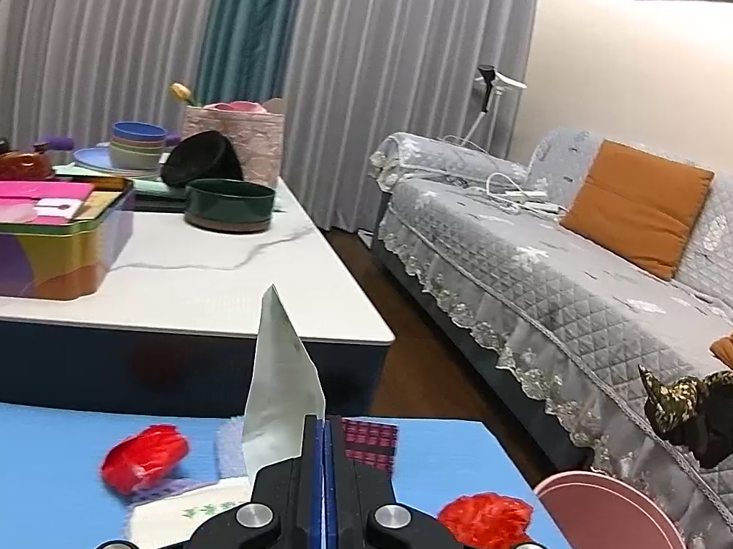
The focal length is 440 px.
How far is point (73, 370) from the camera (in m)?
0.36
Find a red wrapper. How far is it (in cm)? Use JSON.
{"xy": [494, 522], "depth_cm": 27.6}
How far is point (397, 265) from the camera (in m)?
1.63
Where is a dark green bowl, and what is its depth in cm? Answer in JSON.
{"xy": [217, 203], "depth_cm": 61.6}
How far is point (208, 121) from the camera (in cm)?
80.2
